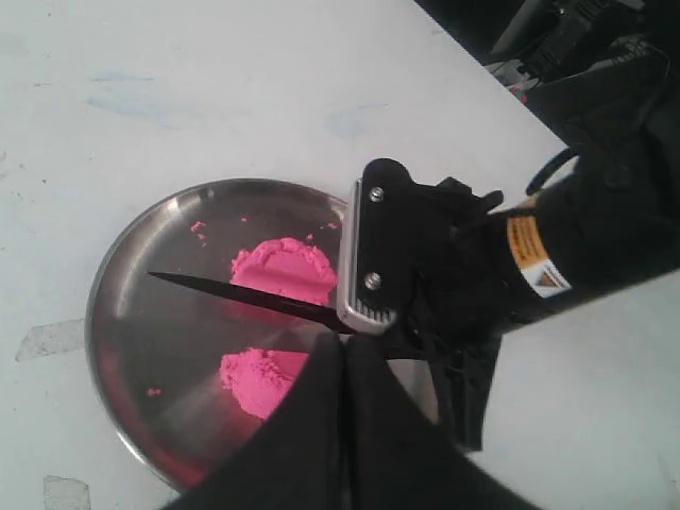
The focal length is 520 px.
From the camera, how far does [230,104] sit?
0.516 metres

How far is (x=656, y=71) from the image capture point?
3.582m

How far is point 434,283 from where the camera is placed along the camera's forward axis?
233 millimetres

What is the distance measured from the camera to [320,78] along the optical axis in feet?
1.973

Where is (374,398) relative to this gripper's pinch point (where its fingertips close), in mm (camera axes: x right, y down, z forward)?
(4, -4, -33)

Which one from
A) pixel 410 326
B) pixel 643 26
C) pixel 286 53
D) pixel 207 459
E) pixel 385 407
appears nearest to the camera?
pixel 385 407

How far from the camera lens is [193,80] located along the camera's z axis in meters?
0.519

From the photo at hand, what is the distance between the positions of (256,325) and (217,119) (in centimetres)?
21.9

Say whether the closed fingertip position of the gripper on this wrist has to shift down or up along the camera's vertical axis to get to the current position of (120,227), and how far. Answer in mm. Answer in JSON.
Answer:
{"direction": "up", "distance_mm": 35}

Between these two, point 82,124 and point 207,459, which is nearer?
point 207,459

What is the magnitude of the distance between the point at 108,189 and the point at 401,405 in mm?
373

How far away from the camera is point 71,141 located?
42.0 centimetres

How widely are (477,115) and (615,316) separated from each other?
29.8 centimetres

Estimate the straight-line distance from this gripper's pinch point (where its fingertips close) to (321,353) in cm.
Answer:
1.8

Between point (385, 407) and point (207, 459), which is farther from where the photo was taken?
point (207, 459)

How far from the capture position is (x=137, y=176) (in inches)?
16.55

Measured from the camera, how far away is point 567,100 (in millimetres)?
2747

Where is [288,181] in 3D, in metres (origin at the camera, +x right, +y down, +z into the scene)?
(-0.046, -0.046, 0.479)

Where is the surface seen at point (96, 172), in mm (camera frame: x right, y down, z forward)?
(-188, -46, 409)

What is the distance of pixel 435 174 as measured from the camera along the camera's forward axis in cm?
56.8

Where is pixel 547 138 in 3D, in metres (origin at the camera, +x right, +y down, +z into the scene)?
(0.284, -0.126, 0.716)

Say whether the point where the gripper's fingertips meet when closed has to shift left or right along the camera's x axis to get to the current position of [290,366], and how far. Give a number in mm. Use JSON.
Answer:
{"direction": "left", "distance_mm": 32}

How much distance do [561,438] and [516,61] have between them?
2.625m

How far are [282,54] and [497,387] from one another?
42.1cm

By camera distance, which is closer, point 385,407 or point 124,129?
point 385,407

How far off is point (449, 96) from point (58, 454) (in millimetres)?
580

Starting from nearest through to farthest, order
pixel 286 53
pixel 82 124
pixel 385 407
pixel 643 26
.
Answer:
1. pixel 385 407
2. pixel 82 124
3. pixel 286 53
4. pixel 643 26
